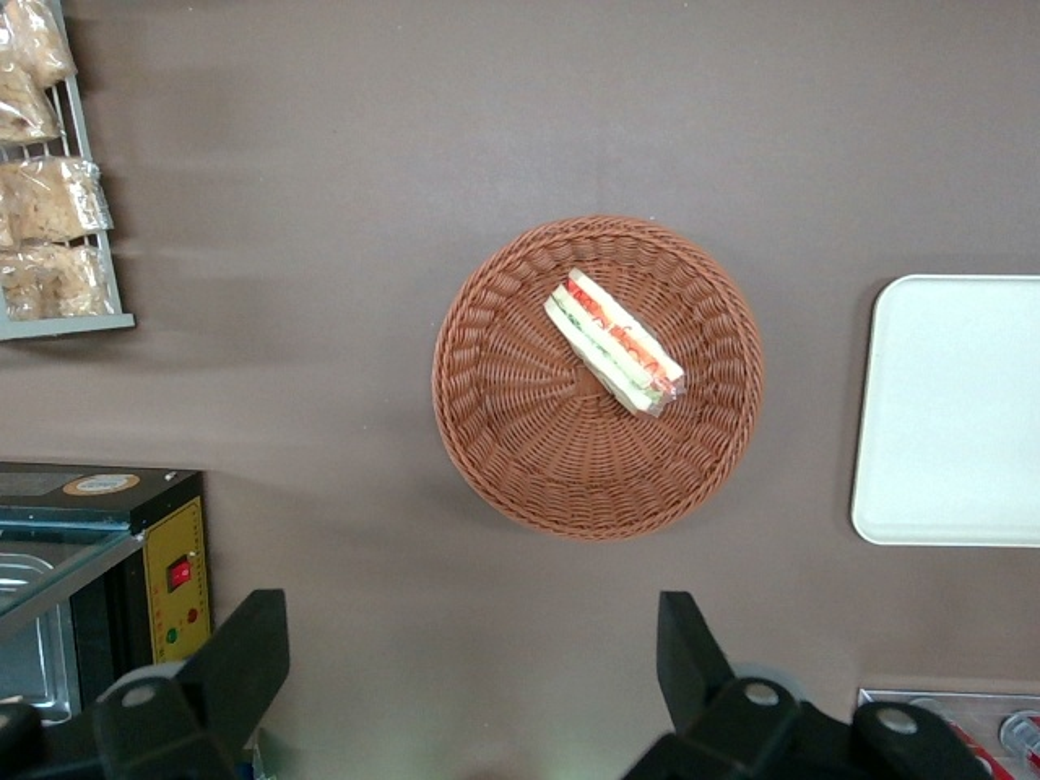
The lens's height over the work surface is 615 mm.
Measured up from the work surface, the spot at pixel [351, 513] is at 0 mm.
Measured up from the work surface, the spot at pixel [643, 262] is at 28 mm.
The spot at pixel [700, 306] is 28 mm above the work surface.
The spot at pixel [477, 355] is 19 mm above the work surface.
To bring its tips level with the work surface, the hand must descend 464 mm.
